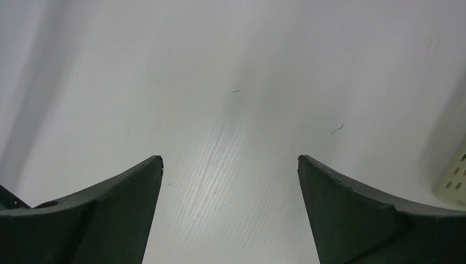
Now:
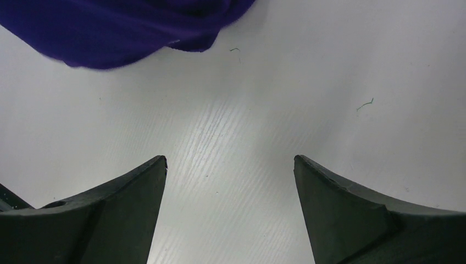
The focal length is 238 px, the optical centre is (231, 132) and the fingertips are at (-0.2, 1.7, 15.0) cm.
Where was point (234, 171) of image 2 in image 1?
[238, 187]
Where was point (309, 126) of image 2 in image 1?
[297, 147]
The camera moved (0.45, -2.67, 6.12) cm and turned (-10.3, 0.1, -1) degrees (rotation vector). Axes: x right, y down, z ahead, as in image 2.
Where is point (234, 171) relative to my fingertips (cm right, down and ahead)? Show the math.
Same point in image 1: (238, 187)
Lens distortion: small
Without the rotation = (238, 187) rotated by (10.3, -0.1, 1) degrees = (237, 143)
Parallax in y = 143 - 171 = -28 px
Pixels from centre = 143 - 132 = 11 px
Depth = (focal length × move down - pixels from centre × move ahead) / parallax = (238 × (-2.67) - 11 × 6.12) / (-28) = (-635.46 - 67.32) / (-28) = -702.78 / (-28) = 25.1 cm
Right of the camera = (x - centre x) × depth / focal length = (234 - 231) × 25.1 / 238 = 0.3 cm
Down from the camera = (y - centre y) × depth / focal length = (171 - 132) × 25.1 / 238 = 4.1 cm
From the fingertips = (right, down, depth) - fingertips = (0.3, 4.1, 25.1) - (-0.2, 1.7, 15.0) = (0.5, 2.4, 10.1) cm
Between the fingers? no
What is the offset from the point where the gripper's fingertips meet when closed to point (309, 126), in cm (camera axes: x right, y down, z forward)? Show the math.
Same point in image 1: (297, 147)
Lens distortion: small
Without the rotation = (297, 147) rotated by (10.3, -0.1, 1) degrees = (297, 105)
Parallax in y = 105 - 126 = -21 px
Pixels from centre = 105 - 132 = -27 px
Depth = (focal length × move down - pixels from centre × move ahead) / parallax = (238 × (-2.67) - (-27) × 6.12) / (-21) = (-635.46 - (-165.24)) / (-21) = -470.22 / (-21) = 22.4 cm
Right of the camera = (x - centre x) × depth / focal length = (309 - 231) × 22.4 / 238 = 7.3 cm
Down from the camera = (y - centre y) × depth / focal length = (126 - 132) × 22.4 / 238 = -0.6 cm
From the fingertips = (right, down, depth) - fingertips = (7.3, -0.6, 22.4) - (-0.2, 1.7, 15.0) = (7.5, -2.3, 7.4) cm
Between the fingers? no
